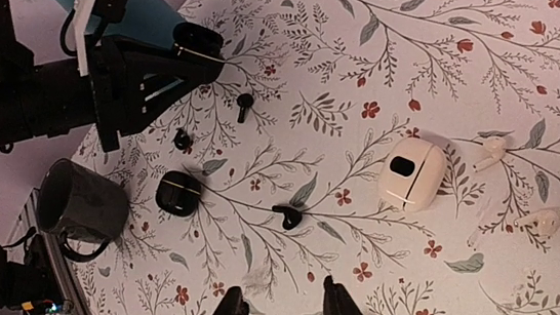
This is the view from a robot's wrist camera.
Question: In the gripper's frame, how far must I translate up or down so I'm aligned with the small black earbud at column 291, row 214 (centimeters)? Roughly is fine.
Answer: Down 10 cm.

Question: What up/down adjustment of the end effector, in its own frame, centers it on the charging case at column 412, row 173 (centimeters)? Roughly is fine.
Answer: Down 4 cm.

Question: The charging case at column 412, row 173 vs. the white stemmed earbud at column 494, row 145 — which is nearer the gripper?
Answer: The charging case.

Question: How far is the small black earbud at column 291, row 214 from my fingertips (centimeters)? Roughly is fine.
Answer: 19 cm.

